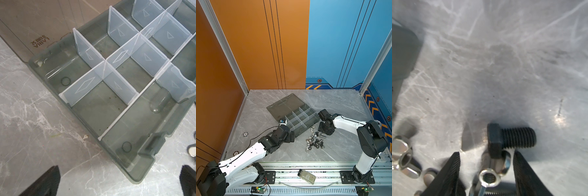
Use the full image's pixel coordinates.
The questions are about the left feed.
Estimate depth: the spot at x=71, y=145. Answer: 19.4 centimeters
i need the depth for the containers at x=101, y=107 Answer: 20.8 centimeters
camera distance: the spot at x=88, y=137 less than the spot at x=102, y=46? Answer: Yep
